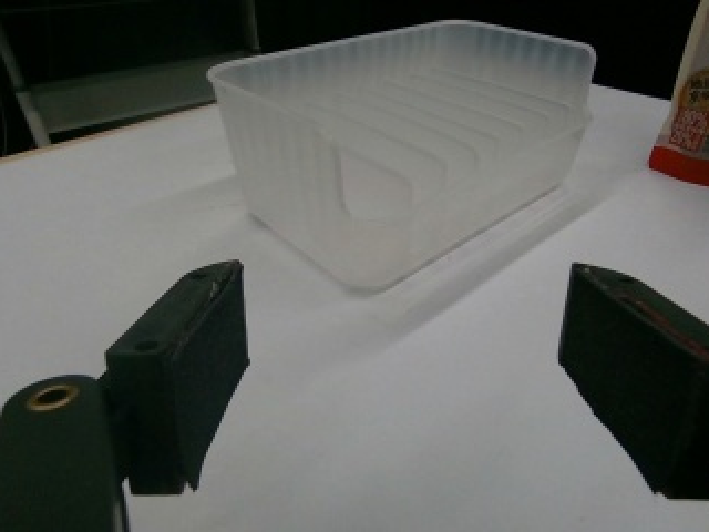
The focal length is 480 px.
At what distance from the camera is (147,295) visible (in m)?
0.264

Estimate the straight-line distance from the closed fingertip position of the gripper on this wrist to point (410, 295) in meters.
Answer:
0.153

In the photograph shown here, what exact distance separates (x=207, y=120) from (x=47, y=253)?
8.65 inches

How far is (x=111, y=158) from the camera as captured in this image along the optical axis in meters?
0.398

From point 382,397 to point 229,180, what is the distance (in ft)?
0.739

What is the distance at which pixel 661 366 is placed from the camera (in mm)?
72

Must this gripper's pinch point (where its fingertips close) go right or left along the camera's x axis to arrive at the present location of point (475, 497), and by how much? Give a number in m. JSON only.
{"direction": "right", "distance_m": 0.034}

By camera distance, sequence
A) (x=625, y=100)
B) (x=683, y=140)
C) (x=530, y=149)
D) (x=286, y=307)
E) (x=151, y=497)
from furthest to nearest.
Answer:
(x=625, y=100)
(x=683, y=140)
(x=530, y=149)
(x=286, y=307)
(x=151, y=497)

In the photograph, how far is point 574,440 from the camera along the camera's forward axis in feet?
0.639

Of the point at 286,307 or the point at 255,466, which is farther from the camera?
the point at 286,307

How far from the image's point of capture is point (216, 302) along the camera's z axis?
0.083m

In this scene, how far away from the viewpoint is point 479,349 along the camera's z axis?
23.5cm

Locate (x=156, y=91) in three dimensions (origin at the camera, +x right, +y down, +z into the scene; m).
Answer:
(-0.716, -0.628, 1.737)

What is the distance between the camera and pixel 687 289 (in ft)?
0.886

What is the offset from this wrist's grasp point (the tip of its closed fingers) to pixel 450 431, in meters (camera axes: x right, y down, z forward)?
(0.029, 0.061, 0.085)

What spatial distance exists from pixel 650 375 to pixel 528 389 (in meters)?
0.149

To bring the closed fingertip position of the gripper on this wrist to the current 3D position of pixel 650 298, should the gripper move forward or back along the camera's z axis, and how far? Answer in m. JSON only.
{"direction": "back", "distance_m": 0.031}

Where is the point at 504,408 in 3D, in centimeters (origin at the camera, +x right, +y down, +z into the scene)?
(6.5, 6.2, 20.7)

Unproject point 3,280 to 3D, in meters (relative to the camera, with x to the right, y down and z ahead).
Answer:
(-0.200, 0.008, 0.273)

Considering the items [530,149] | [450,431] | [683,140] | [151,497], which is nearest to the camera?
[151,497]

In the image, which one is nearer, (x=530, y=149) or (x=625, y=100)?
(x=530, y=149)

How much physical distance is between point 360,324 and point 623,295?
6.75 inches

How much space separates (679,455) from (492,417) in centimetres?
14.0

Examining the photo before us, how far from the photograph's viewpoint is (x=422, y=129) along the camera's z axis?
30.7cm

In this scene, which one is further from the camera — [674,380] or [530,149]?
[530,149]

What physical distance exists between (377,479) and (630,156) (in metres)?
0.364

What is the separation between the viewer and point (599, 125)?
46.2 centimetres
